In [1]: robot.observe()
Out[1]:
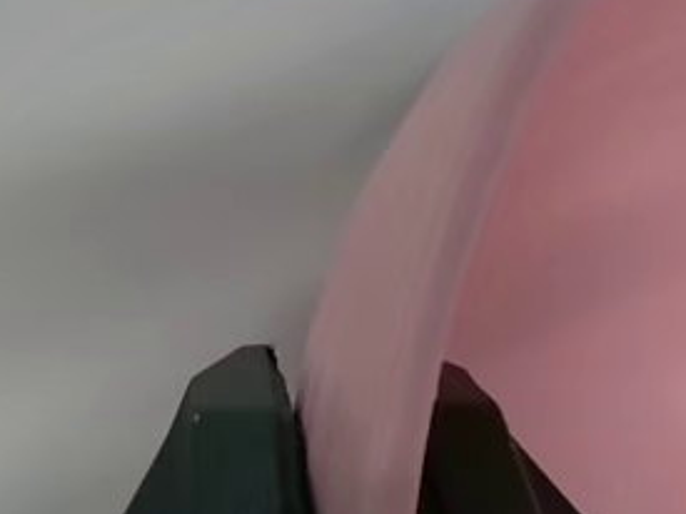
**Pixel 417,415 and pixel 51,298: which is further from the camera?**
Between pixel 417,415 and pixel 51,298, the more distant from the lens is pixel 51,298.

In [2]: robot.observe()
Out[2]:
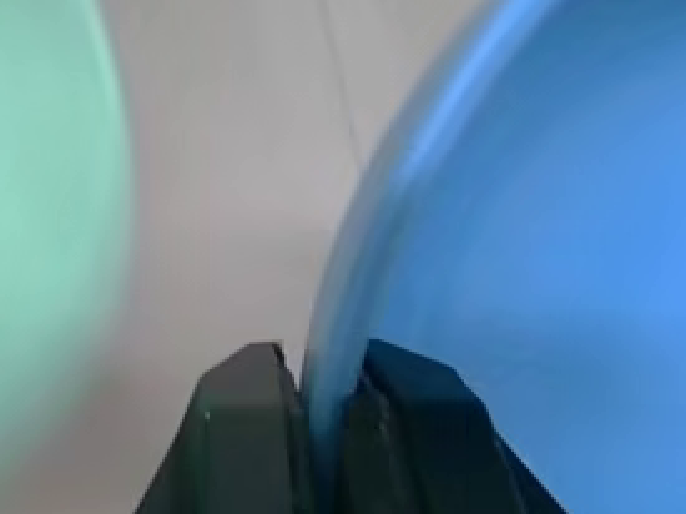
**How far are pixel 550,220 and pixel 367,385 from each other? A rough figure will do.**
The Euclidean distance from pixel 550,220 to pixel 367,385 measures 4 centimetres.

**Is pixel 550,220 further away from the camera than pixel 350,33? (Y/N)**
N

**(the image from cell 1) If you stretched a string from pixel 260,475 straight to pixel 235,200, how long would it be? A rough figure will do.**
The distance of pixel 260,475 from pixel 235,200 is about 9 centimetres.

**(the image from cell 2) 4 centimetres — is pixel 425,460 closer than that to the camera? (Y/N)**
N

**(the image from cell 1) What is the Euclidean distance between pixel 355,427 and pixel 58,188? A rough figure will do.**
The direct distance between pixel 355,427 and pixel 58,188 works out to 9 centimetres.

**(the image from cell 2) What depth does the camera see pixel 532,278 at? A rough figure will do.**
Pixel 532,278 has a depth from the camera of 12 centimetres.

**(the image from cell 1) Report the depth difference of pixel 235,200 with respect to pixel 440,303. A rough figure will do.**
Relative to the camera, pixel 235,200 is deeper than pixel 440,303 by 9 centimetres.

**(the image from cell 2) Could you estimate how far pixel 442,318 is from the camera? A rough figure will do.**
In camera coordinates, pixel 442,318 has a depth of 11 centimetres.

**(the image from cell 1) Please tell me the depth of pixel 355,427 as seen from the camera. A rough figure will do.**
The z-distance from the camera to pixel 355,427 is 7 centimetres.

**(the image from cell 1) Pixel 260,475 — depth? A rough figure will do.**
Along the camera's viewing axis, pixel 260,475 is 7 centimetres out.

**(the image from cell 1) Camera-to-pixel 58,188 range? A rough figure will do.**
Pixel 58,188 lies at roughly 14 centimetres from the camera.

